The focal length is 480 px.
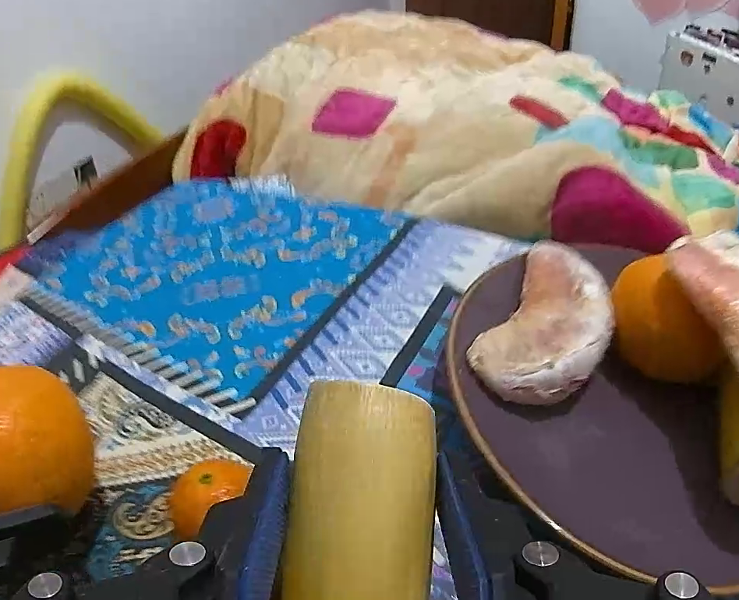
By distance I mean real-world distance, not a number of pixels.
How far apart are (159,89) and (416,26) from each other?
909 millimetres

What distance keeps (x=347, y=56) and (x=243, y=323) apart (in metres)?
0.537

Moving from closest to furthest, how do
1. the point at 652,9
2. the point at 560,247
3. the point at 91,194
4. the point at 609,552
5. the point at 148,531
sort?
the point at 609,552 → the point at 148,531 → the point at 560,247 → the point at 91,194 → the point at 652,9

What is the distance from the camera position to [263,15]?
5.163 ft

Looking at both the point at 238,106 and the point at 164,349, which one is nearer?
the point at 164,349

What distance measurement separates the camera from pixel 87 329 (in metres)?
0.227

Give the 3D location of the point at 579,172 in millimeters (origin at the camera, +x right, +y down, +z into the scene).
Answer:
(186, -117, 392)

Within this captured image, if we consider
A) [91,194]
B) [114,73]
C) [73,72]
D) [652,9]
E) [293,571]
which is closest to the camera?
[293,571]

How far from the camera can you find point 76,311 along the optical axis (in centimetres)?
23.9

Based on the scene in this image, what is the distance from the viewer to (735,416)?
0.466 ft

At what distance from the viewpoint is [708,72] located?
3.721ft

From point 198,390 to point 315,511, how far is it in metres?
0.116

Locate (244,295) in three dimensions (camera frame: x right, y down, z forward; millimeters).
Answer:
(-65, -3, 247)

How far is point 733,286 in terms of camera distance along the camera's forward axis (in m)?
0.150

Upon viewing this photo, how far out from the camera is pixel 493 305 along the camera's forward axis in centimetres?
21.2

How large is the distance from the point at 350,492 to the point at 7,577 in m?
0.097

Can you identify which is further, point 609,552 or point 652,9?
point 652,9

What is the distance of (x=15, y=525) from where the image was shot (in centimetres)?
9.1

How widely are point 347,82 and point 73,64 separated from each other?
35.10 inches

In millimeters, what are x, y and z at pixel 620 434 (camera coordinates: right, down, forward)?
(99, 51, 166)

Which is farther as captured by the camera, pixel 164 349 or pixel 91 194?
pixel 91 194

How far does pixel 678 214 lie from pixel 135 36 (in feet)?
4.505

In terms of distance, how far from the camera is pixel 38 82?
894 mm
